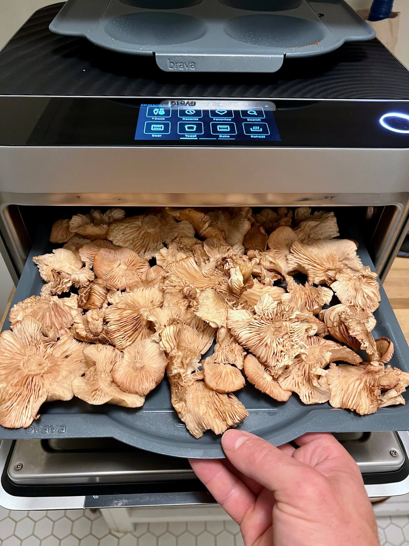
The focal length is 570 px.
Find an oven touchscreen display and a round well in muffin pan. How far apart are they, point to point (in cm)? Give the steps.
Oven touchscreen display: at (208, 122), depth ≈ 48.9 cm
Round well in muffin pan: at (155, 28), depth ≈ 54.7 cm
Gap in the image plane ≈ 11.7 cm
Depth gap = 54.7 - 48.9 = 5.8 cm
Distance = √(gap in the image plane² + depth gap²) = √(11.7² + 5.8²) = 13.1 cm
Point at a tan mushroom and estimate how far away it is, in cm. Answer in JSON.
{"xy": [271, 332], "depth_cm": 48.7}
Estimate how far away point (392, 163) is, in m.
0.487
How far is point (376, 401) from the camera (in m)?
0.466
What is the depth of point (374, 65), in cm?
56.0
